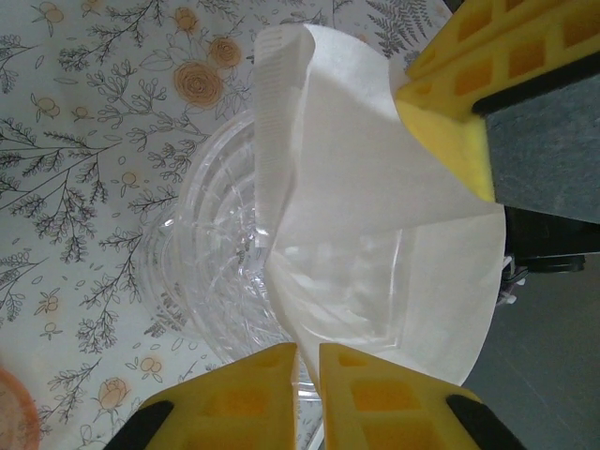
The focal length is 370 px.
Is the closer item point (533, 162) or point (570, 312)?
point (533, 162)

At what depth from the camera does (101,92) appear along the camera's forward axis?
261 millimetres

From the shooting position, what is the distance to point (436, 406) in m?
0.061

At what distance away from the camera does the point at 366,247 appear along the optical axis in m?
0.164

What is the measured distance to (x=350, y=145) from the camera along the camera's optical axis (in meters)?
0.135

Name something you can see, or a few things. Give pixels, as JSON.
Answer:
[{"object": "clear ribbed glass dripper", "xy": [206, 253]}]

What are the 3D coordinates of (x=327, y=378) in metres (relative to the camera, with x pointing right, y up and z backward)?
(0.005, -0.030, -0.070)

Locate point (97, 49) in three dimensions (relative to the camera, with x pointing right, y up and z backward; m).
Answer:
(-0.150, 0.129, -0.263)

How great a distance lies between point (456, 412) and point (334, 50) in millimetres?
96

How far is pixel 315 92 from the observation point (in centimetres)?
11.6

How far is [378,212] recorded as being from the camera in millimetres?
157

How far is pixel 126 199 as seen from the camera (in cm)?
25.9

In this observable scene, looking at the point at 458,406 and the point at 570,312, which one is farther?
the point at 570,312

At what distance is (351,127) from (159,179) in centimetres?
18.9

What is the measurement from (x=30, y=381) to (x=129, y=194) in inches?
5.11

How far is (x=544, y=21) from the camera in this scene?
0.079 m

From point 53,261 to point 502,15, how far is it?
265 mm
